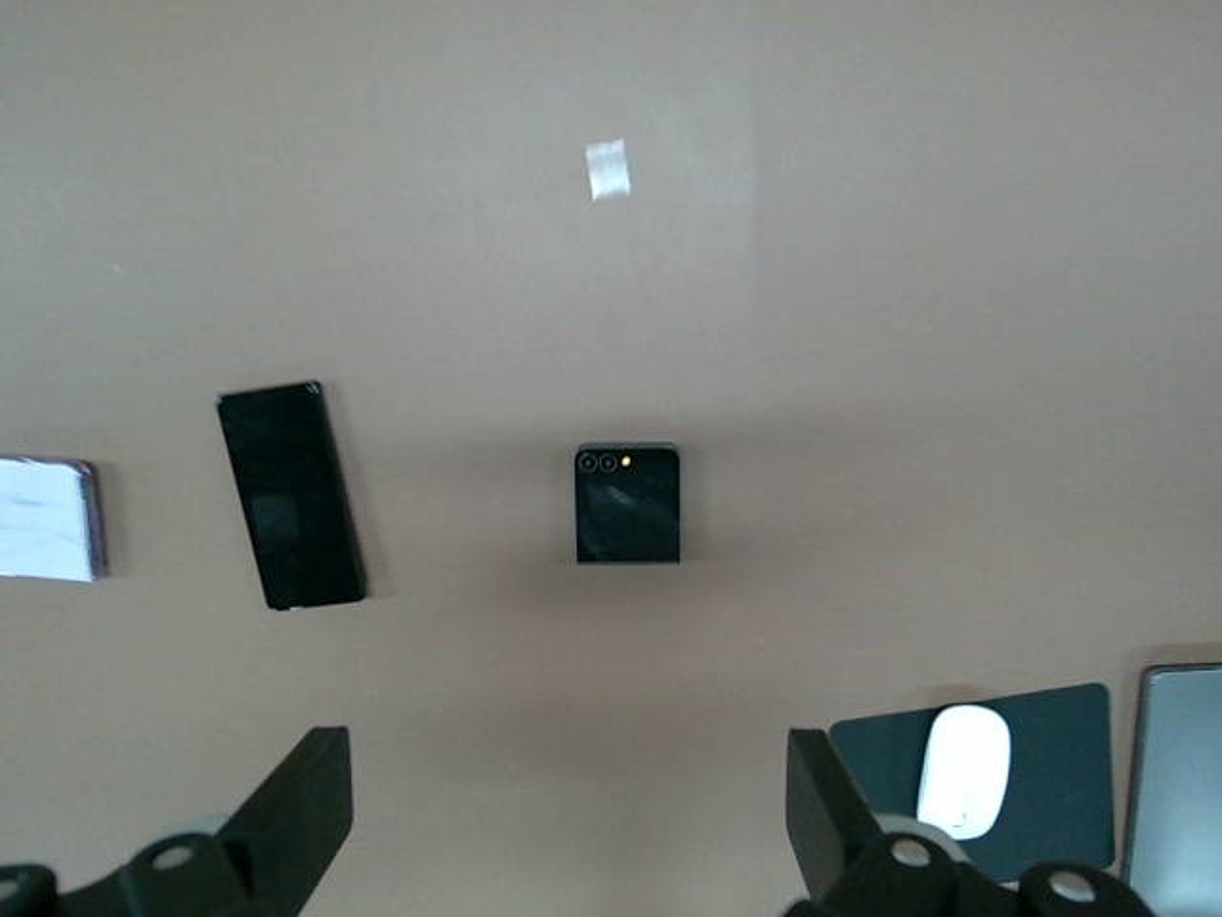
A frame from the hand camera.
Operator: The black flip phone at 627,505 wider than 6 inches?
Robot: no
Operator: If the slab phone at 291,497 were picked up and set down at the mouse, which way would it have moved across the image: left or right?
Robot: right
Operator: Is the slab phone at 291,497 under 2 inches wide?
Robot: no
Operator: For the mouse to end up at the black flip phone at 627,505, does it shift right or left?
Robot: left
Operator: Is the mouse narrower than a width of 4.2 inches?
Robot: yes
